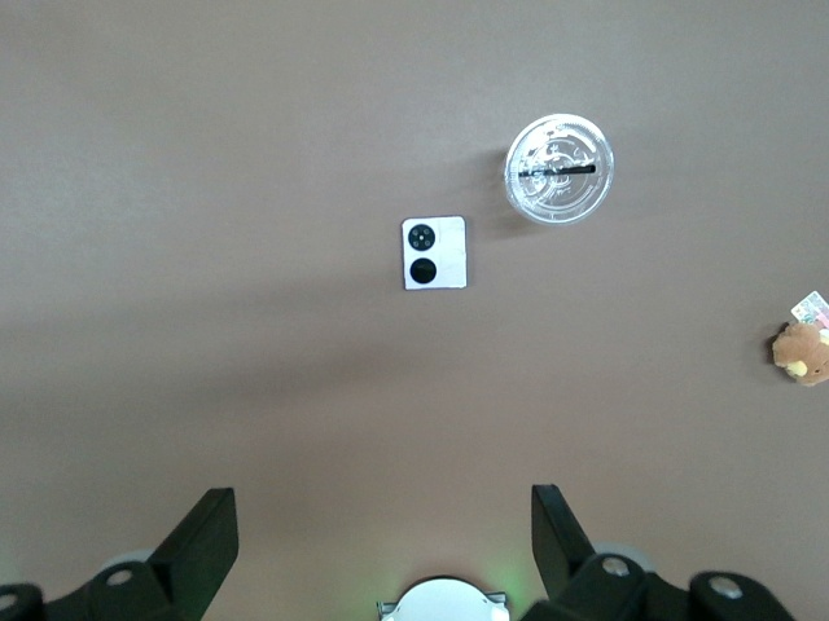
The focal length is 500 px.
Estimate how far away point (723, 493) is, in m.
0.676
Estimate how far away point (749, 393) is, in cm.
64.1
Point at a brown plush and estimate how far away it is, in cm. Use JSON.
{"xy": [801, 348], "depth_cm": 59.9}
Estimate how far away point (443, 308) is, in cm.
62.6
